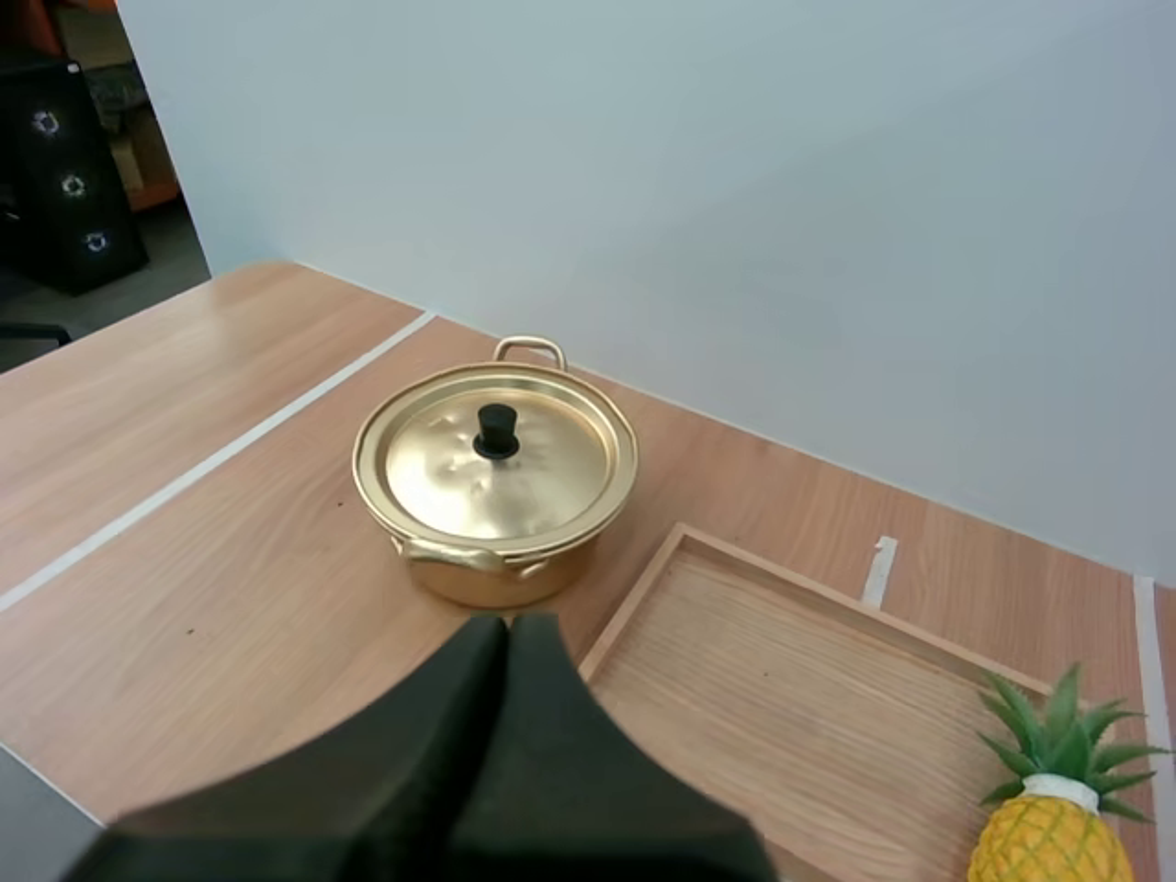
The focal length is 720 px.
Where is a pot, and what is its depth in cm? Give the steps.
Position in the image: (497, 467)
Opposite edges: (393, 546), (615, 404)
Size in pixels = √((615 - 393)² + (546 - 404)²) = 264 px
Real size ≈ 16.7 cm
Depth = focal length × real size / size in pixels = 720 × 16.7 / 264 = 45.5 cm
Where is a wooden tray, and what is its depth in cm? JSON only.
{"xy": [802, 706], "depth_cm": 38.7}
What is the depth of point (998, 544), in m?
0.504
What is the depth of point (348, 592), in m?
0.434
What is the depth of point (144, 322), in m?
0.642
